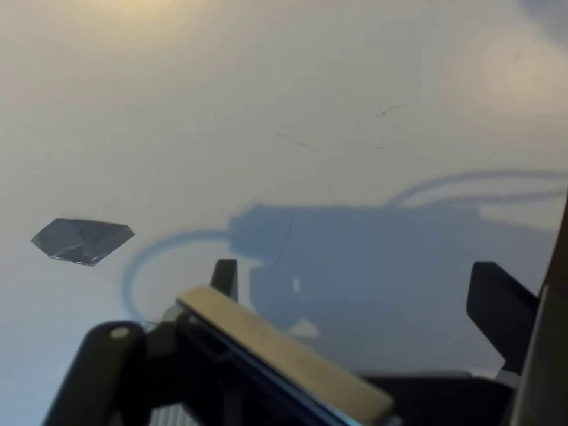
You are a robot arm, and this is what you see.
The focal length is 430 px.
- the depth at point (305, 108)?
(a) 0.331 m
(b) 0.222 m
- a
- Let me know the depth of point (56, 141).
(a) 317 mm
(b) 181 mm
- a
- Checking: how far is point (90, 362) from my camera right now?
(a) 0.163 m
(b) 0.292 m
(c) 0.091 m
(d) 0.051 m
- c
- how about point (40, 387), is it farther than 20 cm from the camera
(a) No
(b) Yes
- b
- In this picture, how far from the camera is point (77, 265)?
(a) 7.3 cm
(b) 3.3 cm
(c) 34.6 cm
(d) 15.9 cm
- c
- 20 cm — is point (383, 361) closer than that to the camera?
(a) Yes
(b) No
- b
